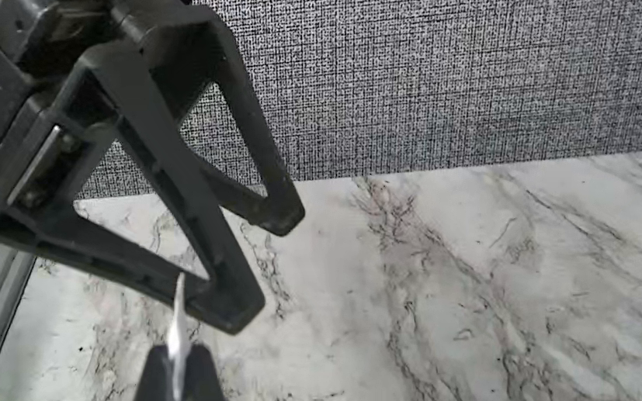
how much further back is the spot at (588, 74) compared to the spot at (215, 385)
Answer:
60.6 centimetres
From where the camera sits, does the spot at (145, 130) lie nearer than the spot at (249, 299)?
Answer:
Yep
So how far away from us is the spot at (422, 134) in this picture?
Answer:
69.4 centimetres
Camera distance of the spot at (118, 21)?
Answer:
14.5 centimetres
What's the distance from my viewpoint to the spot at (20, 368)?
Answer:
40.2 centimetres
